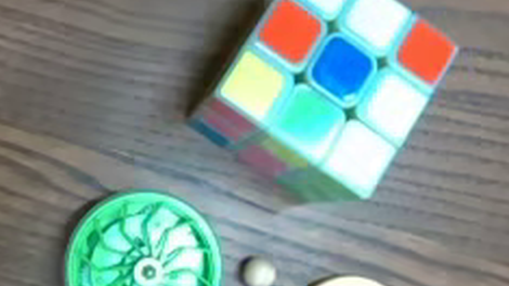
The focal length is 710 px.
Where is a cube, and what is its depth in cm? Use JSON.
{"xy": [312, 109], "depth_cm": 20.5}
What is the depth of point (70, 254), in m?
0.23
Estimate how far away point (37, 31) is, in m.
0.25
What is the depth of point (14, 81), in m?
0.24
